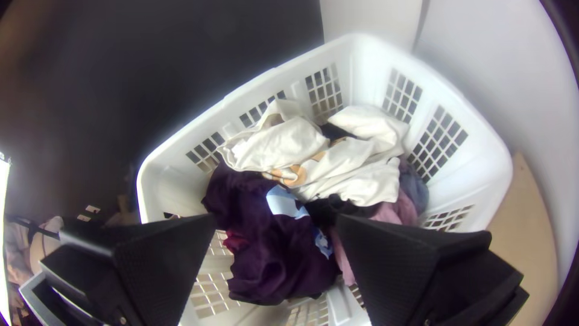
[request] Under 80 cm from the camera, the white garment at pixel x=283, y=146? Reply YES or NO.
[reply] YES.
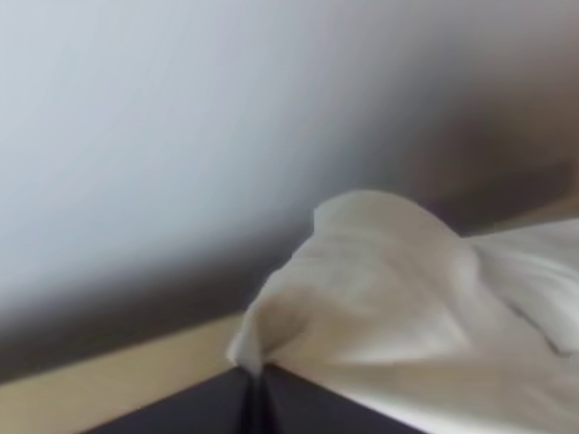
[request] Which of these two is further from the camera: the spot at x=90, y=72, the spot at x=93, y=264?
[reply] The spot at x=93, y=264 is the farther one.
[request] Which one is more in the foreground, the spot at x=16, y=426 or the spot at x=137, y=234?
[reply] Going with the spot at x=16, y=426.
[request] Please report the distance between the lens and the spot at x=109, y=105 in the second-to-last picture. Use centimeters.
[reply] Close to 64.8 cm.
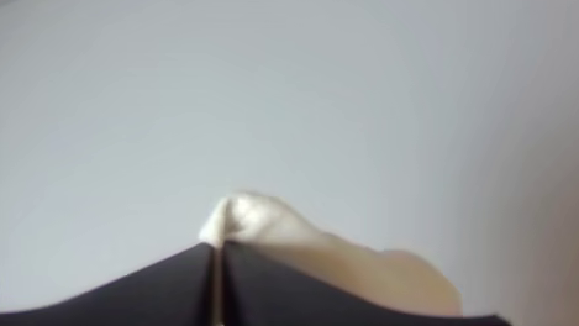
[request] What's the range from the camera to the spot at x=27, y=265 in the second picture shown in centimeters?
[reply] I'd estimate 60.1 cm.
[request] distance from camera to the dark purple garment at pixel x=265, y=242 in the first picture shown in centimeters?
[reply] The camera is 29.9 cm from the dark purple garment at pixel x=265, y=242 in the first picture shown.
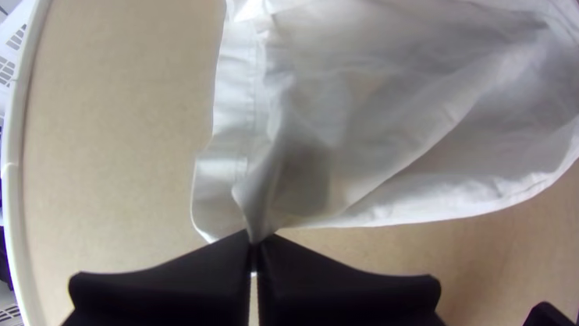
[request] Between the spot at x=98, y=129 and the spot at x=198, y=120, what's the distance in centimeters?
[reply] Estimated: 9.2 cm.
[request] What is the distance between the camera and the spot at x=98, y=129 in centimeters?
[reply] Depth: 17.8 cm.
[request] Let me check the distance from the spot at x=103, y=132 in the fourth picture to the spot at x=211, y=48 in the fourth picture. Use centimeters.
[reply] ~11.0 cm
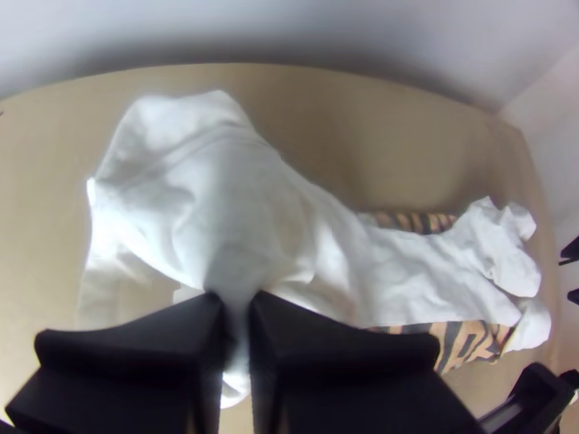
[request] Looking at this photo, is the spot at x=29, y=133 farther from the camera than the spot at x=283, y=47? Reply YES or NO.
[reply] NO.
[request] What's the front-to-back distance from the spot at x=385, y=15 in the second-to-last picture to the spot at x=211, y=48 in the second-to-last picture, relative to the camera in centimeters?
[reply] Roughly 2.5 cm farther from the camera.
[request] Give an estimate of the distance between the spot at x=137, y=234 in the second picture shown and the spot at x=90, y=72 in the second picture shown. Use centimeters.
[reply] Approximately 22.0 cm.
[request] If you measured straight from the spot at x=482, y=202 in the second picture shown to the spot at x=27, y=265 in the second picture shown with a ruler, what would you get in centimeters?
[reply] Estimated: 72.1 cm.
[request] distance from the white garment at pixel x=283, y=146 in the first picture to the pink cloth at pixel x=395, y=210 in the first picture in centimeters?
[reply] Estimated: 23.9 cm.
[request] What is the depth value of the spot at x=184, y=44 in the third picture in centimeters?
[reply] I'd estimate 77.6 cm.
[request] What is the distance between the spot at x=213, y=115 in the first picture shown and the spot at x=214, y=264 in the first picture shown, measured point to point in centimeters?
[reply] That's roughly 27.8 cm.
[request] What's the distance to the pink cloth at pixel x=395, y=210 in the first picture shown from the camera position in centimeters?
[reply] That's 32.1 cm.
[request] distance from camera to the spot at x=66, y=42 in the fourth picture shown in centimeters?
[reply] Estimated at 20.1 cm.
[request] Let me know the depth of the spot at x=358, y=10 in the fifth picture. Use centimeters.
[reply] 43.0 cm.
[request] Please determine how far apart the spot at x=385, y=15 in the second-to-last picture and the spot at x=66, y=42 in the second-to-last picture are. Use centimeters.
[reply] Roughly 32.0 cm in a straight line.
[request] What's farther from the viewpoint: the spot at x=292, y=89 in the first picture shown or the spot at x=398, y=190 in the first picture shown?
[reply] Looks like the spot at x=292, y=89 in the first picture shown.
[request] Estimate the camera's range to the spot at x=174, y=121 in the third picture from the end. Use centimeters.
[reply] It's roughly 76.6 cm from the lens.
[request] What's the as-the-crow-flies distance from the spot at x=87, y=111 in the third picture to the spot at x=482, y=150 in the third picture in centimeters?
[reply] About 77.0 cm.
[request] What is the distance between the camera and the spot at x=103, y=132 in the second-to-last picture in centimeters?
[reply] Estimated at 17.7 cm.
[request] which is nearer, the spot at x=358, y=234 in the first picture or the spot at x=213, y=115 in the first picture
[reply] It looks like the spot at x=358, y=234 in the first picture is nearer.
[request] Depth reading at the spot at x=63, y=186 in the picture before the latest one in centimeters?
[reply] About 17.0 cm from the camera.
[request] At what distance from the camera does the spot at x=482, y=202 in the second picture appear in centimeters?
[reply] That's 90.5 cm.
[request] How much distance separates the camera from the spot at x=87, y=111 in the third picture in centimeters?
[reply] Around 77.3 cm.
